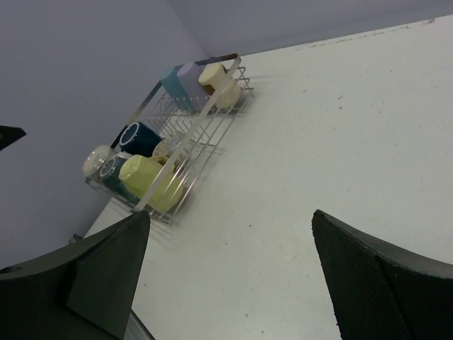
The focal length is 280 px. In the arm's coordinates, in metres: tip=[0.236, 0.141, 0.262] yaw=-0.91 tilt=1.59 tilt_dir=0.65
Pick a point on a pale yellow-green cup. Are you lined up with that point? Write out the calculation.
Pale yellow-green cup: at (140, 170)
Spot straight below the gripper: (361, 315)
Error right in the image ≈ -0.287 m
Error up in the image ≈ 0.261 m
Image right, in the arm's axes = (cos(yaw), sin(yaw)) = (cos(-0.91), sin(-0.91)) = (0.614, -0.790)
Image up, in the arm's axes = (-sin(yaw), cos(yaw)) = (0.790, 0.614)
Move = error right · image right + error up · image up = -0.287 · (0.614, -0.790) + 0.261 · (0.790, 0.614) = (0.030, 0.387) m
Goal = tip + move = (0.236, 0.141) + (0.030, 0.387) = (0.266, 0.528) m
Distance to move = √(0.030² + 0.387²) = 0.388 m
Lined up (within 0.02 m)? 0.388 ≥ 0.02, so no
